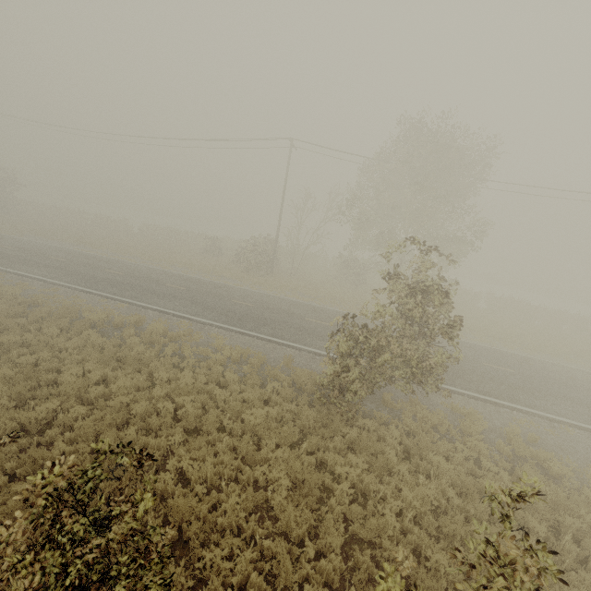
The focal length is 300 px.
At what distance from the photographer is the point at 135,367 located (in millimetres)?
11000

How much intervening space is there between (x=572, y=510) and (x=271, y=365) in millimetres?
10131

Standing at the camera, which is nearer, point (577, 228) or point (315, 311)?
point (315, 311)

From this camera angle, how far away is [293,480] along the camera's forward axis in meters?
7.52

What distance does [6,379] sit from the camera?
9.25 metres

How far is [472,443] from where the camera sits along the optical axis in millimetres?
9367

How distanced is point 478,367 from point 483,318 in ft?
37.1

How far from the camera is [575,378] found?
16016mm

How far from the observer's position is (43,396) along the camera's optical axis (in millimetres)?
9016

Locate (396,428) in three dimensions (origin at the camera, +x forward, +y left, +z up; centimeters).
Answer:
(1027, -351, -464)

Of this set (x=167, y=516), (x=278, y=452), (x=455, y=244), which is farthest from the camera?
(x=455, y=244)

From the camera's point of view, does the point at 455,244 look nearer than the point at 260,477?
No

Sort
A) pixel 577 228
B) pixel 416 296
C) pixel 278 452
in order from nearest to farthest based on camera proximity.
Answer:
pixel 278 452
pixel 416 296
pixel 577 228

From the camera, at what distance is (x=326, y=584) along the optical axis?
5.73 m

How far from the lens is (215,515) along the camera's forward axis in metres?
6.41

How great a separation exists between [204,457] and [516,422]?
1174cm

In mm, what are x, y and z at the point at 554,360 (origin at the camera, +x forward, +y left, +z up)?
(18859, -16531, -4155)

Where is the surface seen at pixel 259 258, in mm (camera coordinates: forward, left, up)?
(26672, 3292, 3376)

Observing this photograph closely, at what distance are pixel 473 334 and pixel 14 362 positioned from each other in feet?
81.0

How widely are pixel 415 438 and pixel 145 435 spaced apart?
851cm

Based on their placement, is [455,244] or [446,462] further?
[455,244]
